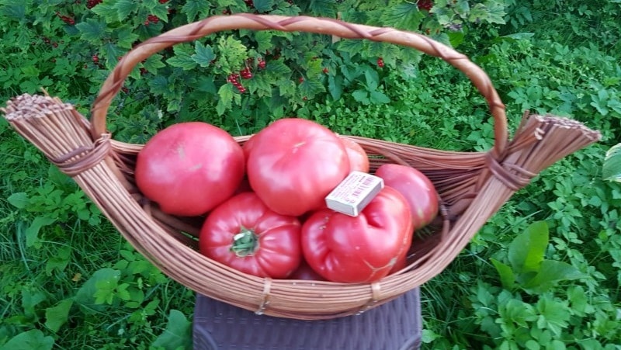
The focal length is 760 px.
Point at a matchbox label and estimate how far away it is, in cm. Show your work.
Pixel: (354, 193)
Edges: (328, 207), (380, 178)
Apparent size = √((380 - 328)² + (207 - 178)²) = 60 px
True size ≈ 5.4 cm
Depth = focal length × true size / apparent size = 760 × 5.4 / 60 = 68.4 cm
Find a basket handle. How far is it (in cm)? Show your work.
Pixel: (299, 25)
Edges: (131, 50), (488, 78)
Apparent size = √((488 - 131)² + (78 - 50)²) = 358 px
True size ≈ 32.1 cm
Depth = focal length × true size / apparent size = 760 × 32.1 / 358 = 68.1 cm
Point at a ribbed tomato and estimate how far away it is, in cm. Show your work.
Pixel: (251, 237)
Edges: (205, 221), (301, 255)
Apparent size = √((301 - 205)² + (255 - 221)²) = 102 px
True size ≈ 9.7 cm
Depth = focal length × true size / apparent size = 760 × 9.7 / 102 = 72.3 cm
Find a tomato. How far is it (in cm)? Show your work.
Pixel: (359, 240)
Edges: (305, 259), (411, 220)
Apparent size = √((411 - 305)² + (259 - 220)²) = 113 px
True size ≈ 10.2 cm
Depth = focal length × true size / apparent size = 760 × 10.2 / 113 = 68.6 cm
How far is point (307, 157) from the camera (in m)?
0.703
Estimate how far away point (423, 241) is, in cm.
79.3
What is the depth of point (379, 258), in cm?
68.0
